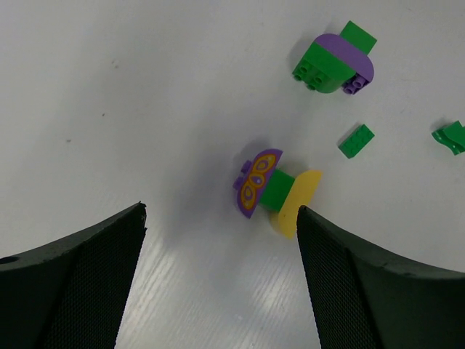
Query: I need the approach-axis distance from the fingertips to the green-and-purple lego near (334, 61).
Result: 15.8 cm
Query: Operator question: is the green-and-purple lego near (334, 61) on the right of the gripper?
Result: Yes
